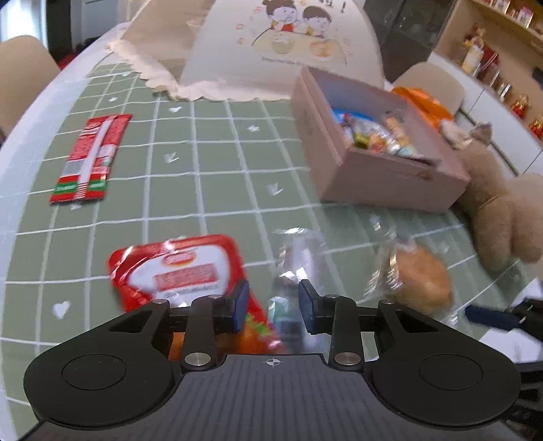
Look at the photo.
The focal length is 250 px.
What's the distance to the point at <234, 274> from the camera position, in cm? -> 17.5
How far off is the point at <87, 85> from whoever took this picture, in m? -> 0.300
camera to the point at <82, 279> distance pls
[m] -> 0.149
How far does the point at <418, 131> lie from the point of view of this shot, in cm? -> 33.3
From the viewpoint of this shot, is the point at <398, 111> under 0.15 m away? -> No
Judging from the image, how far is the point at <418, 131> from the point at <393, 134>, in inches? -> 2.0
